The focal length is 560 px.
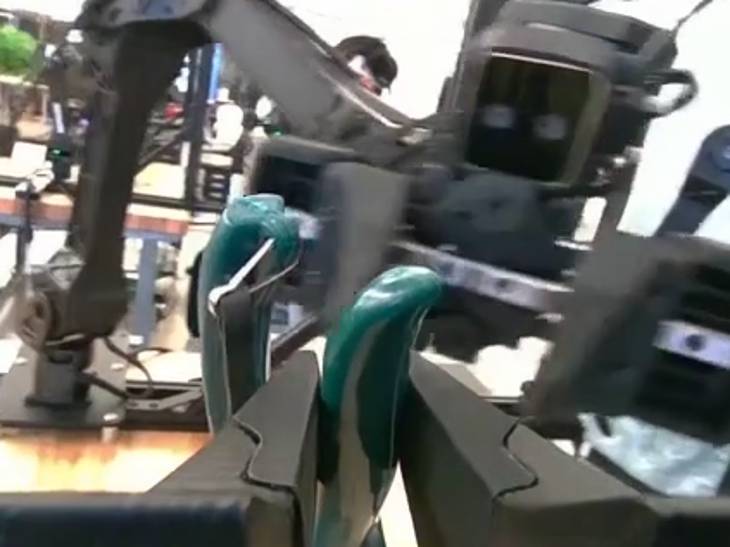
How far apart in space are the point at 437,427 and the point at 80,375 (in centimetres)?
54.7

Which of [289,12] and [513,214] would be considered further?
[289,12]

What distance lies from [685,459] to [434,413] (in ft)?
7.534

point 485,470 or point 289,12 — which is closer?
point 485,470

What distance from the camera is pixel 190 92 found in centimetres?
223.4

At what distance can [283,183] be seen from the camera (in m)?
0.218

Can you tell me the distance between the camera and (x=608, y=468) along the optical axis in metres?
2.223

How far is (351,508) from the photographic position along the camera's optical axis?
0.302 ft

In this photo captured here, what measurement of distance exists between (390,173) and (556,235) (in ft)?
0.210

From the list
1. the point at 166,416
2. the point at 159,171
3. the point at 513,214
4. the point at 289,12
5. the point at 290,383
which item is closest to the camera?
the point at 290,383

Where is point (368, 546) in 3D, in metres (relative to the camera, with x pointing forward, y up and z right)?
(0.095, -0.047, 0.000)

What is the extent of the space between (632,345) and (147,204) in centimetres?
158.8

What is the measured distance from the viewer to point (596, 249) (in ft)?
0.594

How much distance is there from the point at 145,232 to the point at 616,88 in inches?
57.95

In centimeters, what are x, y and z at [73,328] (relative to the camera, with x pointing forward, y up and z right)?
(50.1, -5.2, -27.7)

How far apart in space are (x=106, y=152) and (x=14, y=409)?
27.5cm

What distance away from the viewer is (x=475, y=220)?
211 mm

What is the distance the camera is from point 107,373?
1.908ft

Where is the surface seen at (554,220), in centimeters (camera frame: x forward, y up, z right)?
(20.9, 1.9, 6.7)

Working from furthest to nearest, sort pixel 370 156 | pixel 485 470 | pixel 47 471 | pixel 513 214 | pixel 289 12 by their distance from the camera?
1. pixel 47 471
2. pixel 289 12
3. pixel 370 156
4. pixel 513 214
5. pixel 485 470

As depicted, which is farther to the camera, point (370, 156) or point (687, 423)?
point (370, 156)

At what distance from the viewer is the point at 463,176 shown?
215 mm

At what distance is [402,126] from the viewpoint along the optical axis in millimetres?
294
